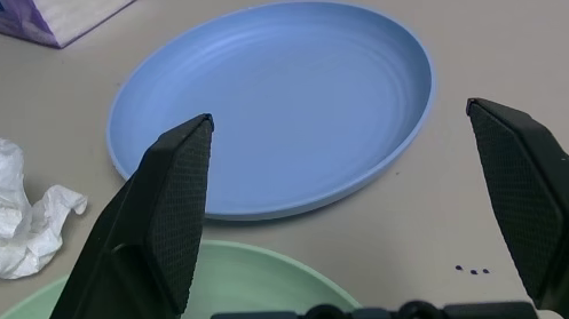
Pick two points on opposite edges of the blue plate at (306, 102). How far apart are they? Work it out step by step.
True size ≈ 19.0 cm
Edge pixels: (110, 152), (433, 71)
Size in the image = √((433 − 110)² + (152 − 71)²) = 333 px
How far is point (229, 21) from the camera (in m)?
0.334
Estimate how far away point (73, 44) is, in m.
0.402
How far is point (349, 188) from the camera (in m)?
0.216
